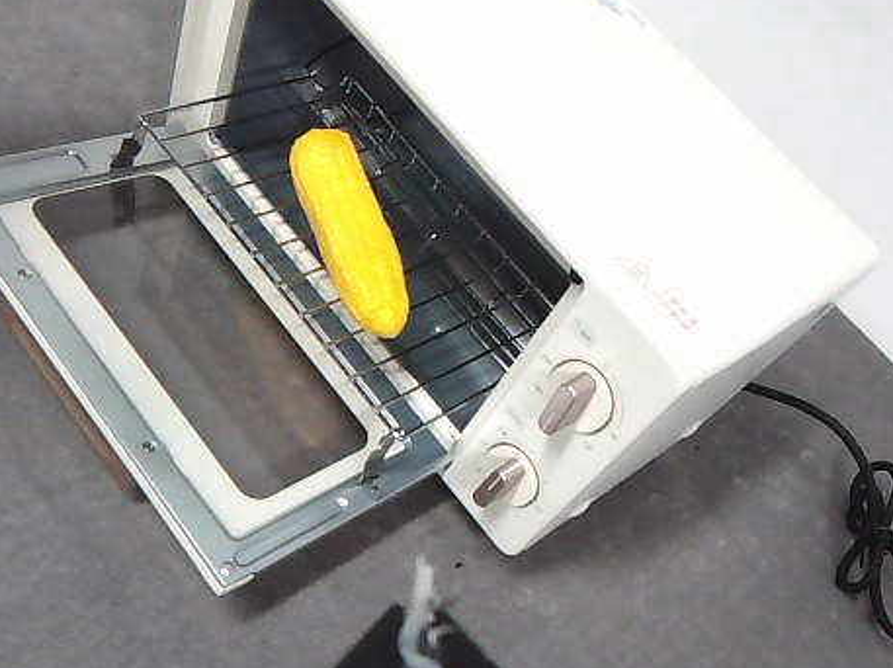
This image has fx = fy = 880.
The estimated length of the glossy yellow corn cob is 13 cm.
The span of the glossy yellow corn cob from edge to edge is 4 cm.
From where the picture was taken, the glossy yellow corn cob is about 48 cm away.
